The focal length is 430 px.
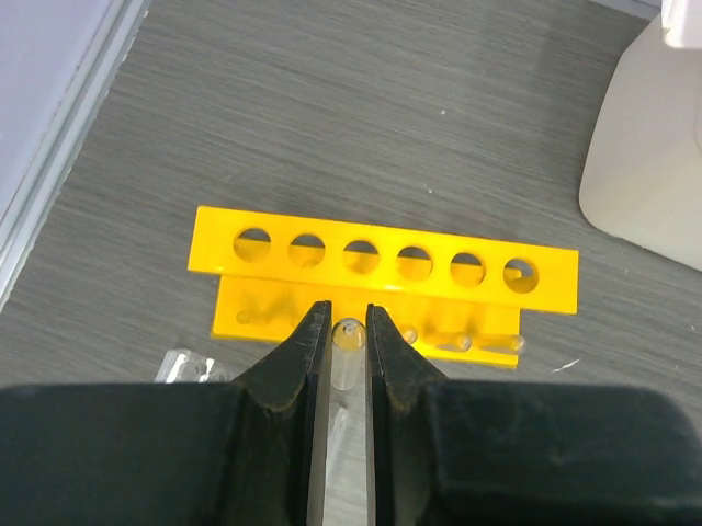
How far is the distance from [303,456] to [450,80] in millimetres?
371

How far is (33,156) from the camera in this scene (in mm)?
359

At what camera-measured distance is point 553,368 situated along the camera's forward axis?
1.103 ft

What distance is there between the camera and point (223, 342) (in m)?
0.327

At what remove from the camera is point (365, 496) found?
1.029ft

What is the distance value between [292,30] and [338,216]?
173 mm

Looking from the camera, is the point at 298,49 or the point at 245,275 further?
the point at 298,49

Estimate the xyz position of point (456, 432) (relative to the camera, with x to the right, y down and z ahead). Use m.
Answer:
(0.009, 0.014, 0.035)

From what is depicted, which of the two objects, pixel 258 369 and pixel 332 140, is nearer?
pixel 258 369

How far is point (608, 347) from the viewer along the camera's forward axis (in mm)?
341

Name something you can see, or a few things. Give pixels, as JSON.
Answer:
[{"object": "clear tube", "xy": [350, 350]}]

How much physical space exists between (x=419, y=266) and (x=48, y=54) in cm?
34.5

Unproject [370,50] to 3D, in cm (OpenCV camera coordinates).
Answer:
(1.6, -18.7, 37.3)

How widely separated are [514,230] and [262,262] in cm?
21.5

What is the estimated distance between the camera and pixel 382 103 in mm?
366

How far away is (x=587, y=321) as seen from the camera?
1.127 ft

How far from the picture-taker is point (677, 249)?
0.328 meters

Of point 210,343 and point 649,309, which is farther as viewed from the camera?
point 649,309
